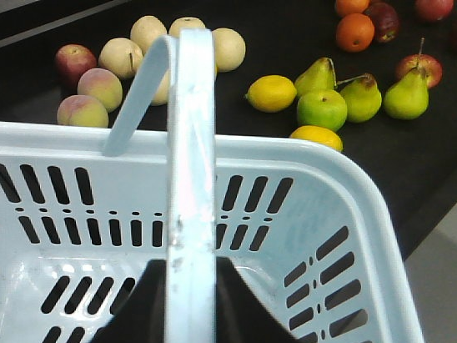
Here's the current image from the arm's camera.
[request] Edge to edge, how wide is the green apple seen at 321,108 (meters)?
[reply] Somewhere near 0.079 meters.
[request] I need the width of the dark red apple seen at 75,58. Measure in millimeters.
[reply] My estimate is 73 millimeters.
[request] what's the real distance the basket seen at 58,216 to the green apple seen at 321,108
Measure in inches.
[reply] About 19.3 inches apart.
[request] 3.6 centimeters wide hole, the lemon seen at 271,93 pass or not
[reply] no
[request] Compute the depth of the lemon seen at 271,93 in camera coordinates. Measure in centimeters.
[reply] Around 70.9 centimeters.
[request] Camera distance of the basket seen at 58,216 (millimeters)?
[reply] I'd estimate 310 millimeters.
